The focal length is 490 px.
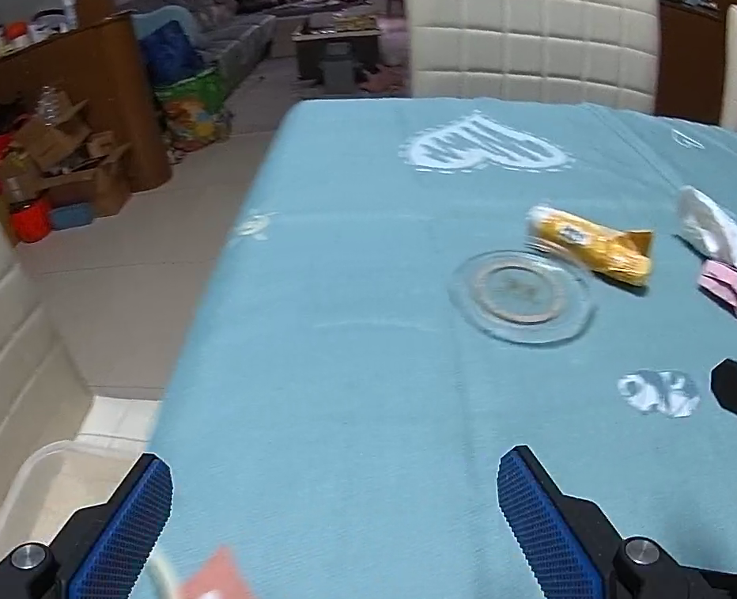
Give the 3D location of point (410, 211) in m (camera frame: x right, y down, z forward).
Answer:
(0.032, -0.065, 0.356)

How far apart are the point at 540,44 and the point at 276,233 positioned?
52.5cm

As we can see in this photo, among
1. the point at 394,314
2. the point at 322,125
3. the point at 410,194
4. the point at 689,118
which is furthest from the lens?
the point at 689,118

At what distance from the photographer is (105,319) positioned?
1428 mm

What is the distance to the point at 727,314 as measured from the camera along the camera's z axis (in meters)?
0.260

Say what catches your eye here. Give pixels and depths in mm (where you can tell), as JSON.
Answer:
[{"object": "table", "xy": [335, 342], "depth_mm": 258}, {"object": "glass dish", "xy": [525, 288]}, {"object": "snack wrapper", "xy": [592, 247], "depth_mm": 285}]

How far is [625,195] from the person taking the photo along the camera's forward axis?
37.5cm

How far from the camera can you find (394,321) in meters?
0.268

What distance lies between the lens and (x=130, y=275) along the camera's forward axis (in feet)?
5.230

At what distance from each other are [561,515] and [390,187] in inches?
13.02

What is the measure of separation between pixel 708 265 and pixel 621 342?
0.108 metres

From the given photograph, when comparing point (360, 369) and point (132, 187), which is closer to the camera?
point (360, 369)

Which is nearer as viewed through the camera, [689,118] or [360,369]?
[360,369]

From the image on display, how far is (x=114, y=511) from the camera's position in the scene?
0.080 m

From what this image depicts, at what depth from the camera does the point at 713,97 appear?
1625 millimetres

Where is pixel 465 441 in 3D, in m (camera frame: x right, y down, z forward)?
(0.044, 0.063, 0.208)

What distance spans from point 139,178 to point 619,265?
2240 millimetres

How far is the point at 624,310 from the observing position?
26.7 centimetres
